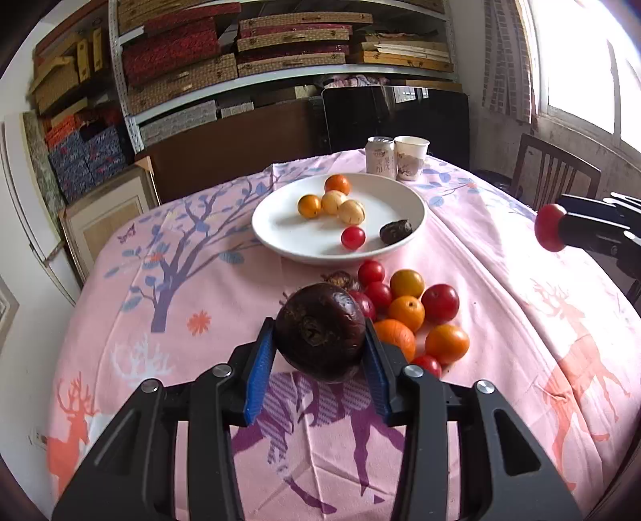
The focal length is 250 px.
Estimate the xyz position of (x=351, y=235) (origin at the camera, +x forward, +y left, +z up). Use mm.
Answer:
(300, -42, 36)

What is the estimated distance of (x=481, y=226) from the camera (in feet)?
1.059

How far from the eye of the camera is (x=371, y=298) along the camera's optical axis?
0.230 meters

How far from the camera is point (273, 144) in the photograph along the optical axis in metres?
1.063

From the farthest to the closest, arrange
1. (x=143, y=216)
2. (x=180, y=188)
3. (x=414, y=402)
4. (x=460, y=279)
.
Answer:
(x=180, y=188)
(x=143, y=216)
(x=460, y=279)
(x=414, y=402)

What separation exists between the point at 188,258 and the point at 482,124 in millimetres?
1722

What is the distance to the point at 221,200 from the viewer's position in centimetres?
49.8

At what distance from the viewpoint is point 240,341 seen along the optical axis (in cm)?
23.4

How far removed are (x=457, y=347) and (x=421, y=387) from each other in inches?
5.39

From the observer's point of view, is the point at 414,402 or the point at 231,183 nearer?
the point at 414,402

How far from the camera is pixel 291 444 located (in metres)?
0.155

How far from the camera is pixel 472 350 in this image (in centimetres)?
19.2

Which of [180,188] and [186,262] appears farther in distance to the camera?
[180,188]

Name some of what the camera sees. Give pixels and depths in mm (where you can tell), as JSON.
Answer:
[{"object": "chair", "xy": [555, 172]}, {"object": "counter", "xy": [200, 281], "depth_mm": 309}]

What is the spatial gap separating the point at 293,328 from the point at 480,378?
185 millimetres

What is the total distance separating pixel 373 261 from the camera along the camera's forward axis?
26.7cm

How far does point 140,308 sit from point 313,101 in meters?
1.138

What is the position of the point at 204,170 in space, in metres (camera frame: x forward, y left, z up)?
(1.021, 0.531, 0.442)
